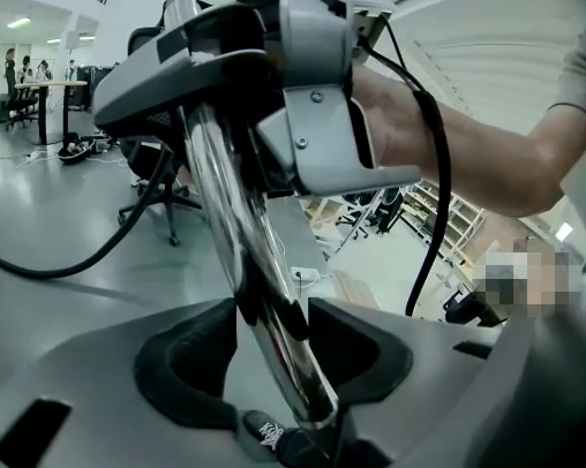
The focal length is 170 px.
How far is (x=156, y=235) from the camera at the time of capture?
2.991 ft

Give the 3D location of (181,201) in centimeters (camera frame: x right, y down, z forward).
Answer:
(-78.8, -22.2, 107.4)

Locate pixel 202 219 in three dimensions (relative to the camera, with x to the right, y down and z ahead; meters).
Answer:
(-0.696, -0.102, 1.232)

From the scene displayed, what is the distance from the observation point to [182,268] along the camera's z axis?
86.1 cm

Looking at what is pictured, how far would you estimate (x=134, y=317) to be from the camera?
0.55m

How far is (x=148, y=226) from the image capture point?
921 millimetres

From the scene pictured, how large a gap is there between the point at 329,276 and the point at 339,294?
17.6 cm

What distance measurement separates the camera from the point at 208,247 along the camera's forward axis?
1.06 metres

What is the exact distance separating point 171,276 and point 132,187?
984 mm

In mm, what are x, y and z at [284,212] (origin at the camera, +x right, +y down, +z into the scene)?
(-93, -234, 1895)

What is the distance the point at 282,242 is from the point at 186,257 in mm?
757

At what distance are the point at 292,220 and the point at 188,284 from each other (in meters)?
1.22

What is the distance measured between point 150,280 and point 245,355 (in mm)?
588

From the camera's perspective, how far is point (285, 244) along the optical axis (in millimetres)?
1445

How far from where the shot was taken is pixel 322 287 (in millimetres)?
1286

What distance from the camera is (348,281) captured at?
5.407 feet

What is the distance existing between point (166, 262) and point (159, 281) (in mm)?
133

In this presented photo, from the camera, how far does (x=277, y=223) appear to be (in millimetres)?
1657
